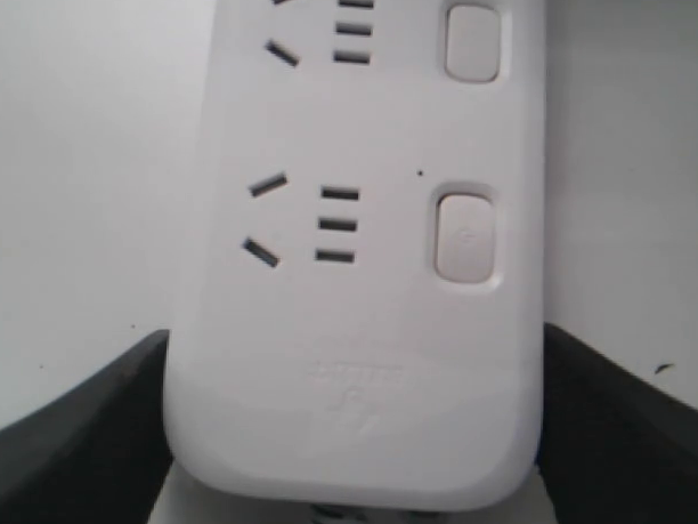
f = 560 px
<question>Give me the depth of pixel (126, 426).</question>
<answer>roughly 9.6 cm</answer>
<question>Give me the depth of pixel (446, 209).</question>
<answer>roughly 11.0 cm</answer>
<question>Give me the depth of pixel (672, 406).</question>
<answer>roughly 8.9 cm</answer>
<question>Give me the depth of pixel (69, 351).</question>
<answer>roughly 13.4 cm</answer>
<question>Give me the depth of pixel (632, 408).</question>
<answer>roughly 8.9 cm</answer>
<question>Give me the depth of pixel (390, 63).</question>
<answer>roughly 11.5 cm</answer>
